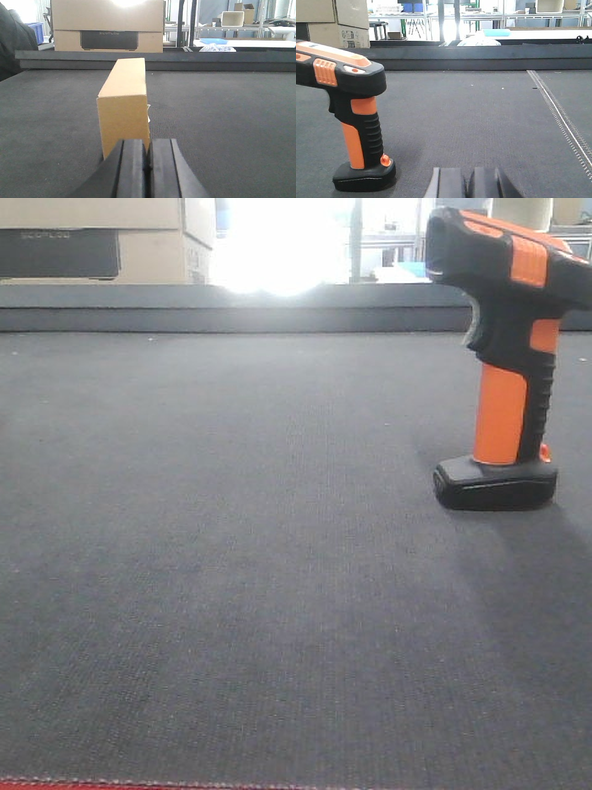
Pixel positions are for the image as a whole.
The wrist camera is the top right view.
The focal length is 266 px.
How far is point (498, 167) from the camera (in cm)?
39.1
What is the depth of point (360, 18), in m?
1.105
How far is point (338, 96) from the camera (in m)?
0.304
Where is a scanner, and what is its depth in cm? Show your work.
Position in the image: (349, 114)
Edge pixels: (337, 48), (352, 191)
Apparent span = sqrt((352 - 337)^2 + (191 - 48)^2) = 144 px
Actual span ≈ 17.6 cm
Distance from the camera = focal length * actual span / apparent span = 266 * 17.6 / 144 = 32.5 cm
